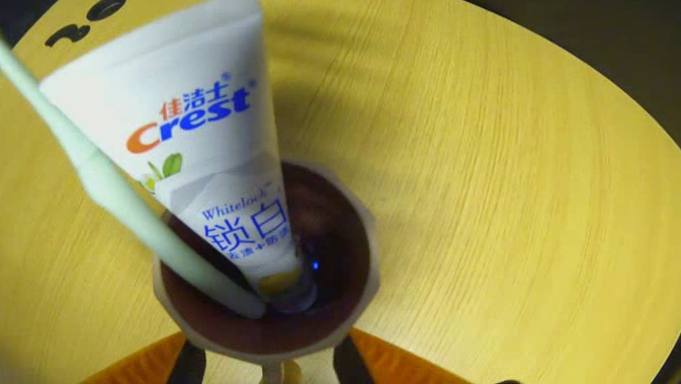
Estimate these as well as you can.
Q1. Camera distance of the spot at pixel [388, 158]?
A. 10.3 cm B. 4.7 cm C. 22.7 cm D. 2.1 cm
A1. C

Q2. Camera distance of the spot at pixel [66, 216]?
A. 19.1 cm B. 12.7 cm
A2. A

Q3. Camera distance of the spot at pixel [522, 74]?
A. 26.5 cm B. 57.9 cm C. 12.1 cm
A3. A

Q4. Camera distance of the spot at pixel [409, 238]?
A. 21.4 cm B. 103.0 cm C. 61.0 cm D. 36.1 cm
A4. A

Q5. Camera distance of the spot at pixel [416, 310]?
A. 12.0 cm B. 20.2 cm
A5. B

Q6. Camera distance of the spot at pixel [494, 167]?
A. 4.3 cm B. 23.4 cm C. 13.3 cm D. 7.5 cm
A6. B

